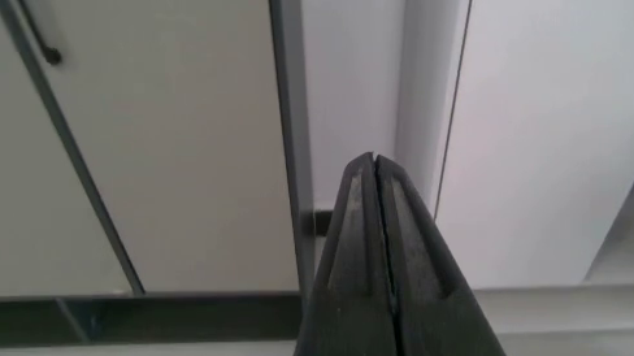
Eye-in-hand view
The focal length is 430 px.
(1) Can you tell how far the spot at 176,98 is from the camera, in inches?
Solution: 17.5 in
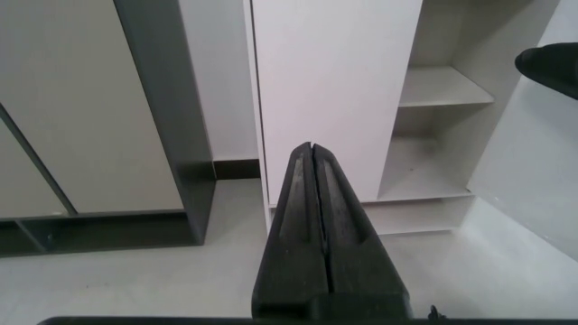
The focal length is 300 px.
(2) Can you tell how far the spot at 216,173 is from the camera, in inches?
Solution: 35.0 in
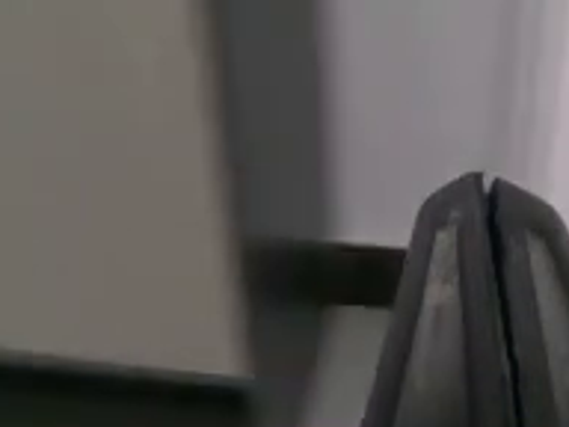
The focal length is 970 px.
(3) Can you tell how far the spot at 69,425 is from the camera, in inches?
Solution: 31.1 in
